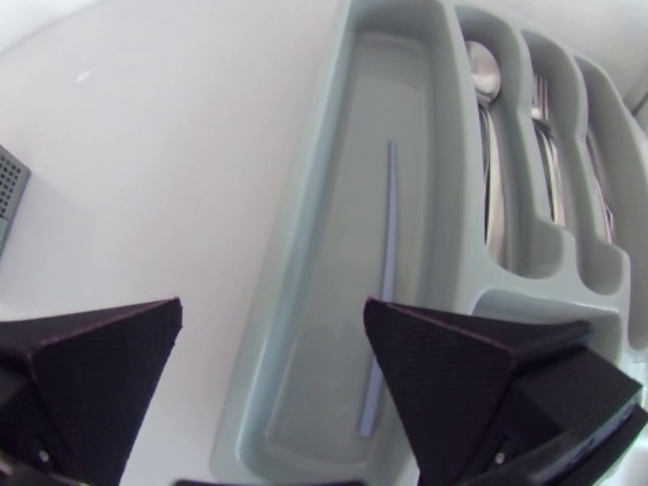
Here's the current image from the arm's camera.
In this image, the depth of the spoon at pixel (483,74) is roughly 19.9 cm.
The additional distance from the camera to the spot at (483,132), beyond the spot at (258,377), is 8.0 cm.
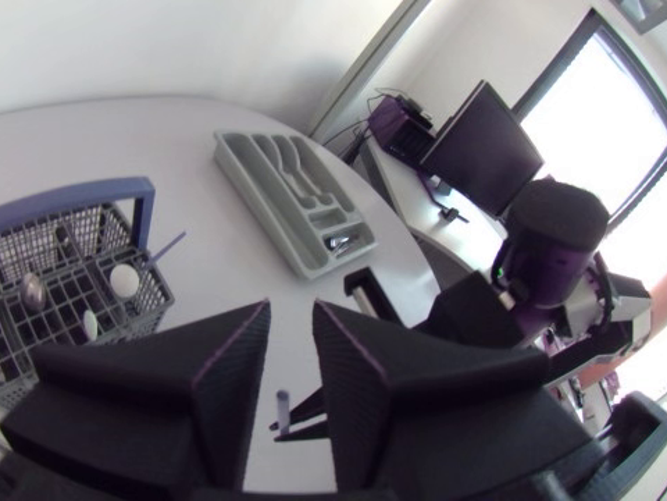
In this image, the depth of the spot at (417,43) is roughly 152.1 cm.
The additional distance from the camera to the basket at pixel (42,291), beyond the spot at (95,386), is 14.2 cm.
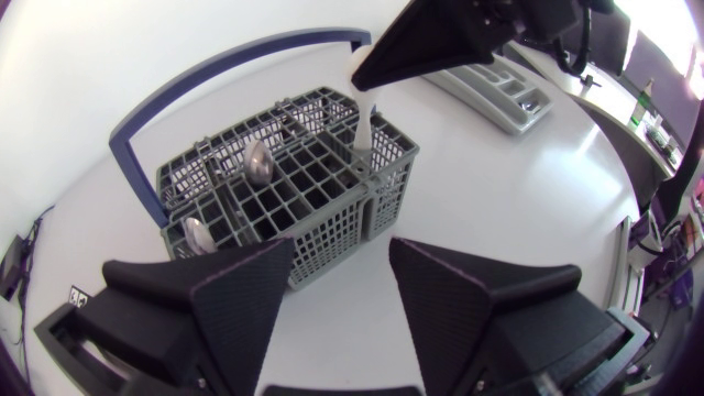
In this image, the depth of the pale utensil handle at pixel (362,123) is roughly 18.3 cm.
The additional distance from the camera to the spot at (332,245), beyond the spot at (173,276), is 17.9 cm.
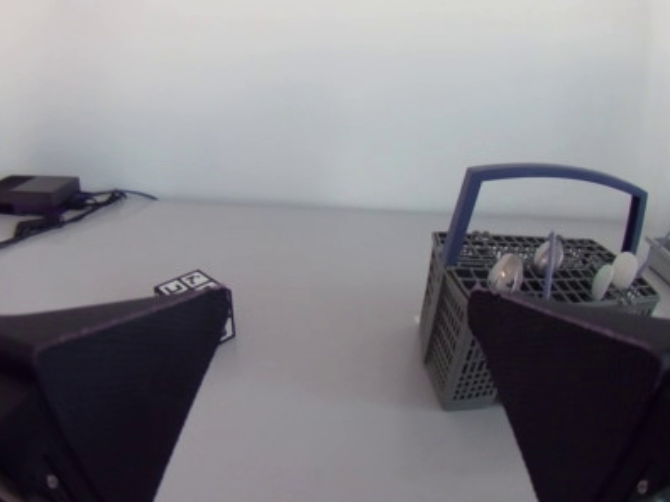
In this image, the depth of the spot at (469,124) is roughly 73.3 cm.
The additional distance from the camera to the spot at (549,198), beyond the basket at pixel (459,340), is 52.1 cm.
